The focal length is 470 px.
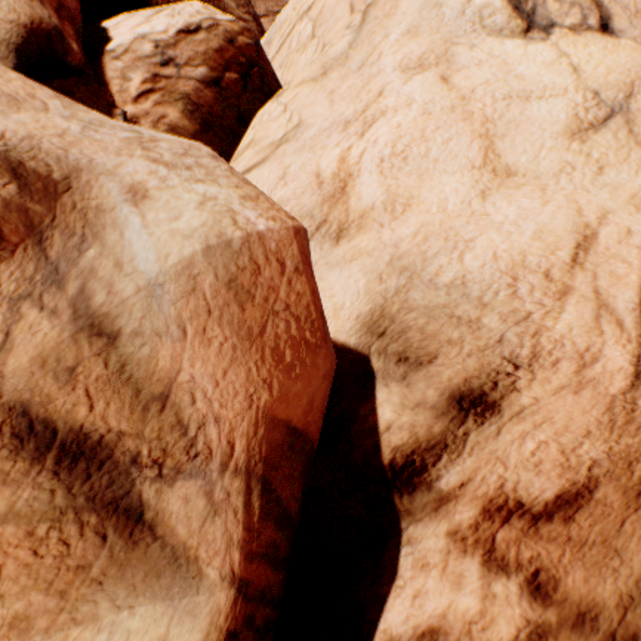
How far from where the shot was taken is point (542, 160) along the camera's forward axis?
6.04m

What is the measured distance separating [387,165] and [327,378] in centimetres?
304

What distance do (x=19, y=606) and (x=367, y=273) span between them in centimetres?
415

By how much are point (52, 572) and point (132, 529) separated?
61cm

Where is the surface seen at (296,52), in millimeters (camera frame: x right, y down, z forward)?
(-551, -5500, 10468)

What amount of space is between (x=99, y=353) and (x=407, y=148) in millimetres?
4195

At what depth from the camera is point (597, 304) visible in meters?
4.47

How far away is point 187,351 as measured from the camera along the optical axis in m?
3.35

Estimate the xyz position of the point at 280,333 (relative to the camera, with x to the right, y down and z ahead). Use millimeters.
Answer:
(-308, 115, 3507)

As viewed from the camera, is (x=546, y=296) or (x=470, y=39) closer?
(x=546, y=296)

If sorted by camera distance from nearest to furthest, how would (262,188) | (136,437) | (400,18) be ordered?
(136,437)
(262,188)
(400,18)

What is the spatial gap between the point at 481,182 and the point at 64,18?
6303 millimetres

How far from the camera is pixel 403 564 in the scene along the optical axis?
395 centimetres

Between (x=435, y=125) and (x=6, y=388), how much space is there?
5.39 meters

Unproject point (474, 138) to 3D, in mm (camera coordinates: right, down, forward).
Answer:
(1793, -2115, 6036)

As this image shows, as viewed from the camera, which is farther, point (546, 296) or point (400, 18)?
point (400, 18)

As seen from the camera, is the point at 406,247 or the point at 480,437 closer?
the point at 480,437

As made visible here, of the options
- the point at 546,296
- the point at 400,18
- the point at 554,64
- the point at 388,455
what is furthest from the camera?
the point at 400,18

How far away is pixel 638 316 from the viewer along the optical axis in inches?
174

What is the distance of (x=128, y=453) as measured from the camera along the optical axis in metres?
3.29

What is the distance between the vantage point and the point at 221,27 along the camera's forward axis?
26.5 feet

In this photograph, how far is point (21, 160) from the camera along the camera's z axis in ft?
12.2

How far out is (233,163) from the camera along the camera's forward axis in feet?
24.6
